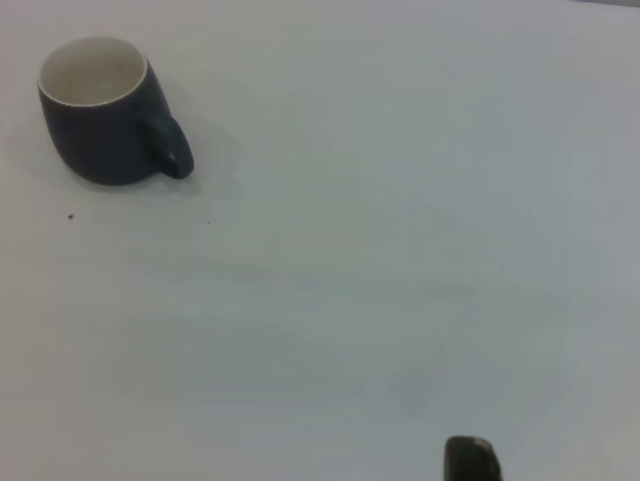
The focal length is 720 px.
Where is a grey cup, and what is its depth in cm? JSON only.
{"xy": [99, 124], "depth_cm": 53.3}
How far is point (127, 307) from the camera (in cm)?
54.1
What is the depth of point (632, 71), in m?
0.688
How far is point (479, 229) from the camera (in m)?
0.588
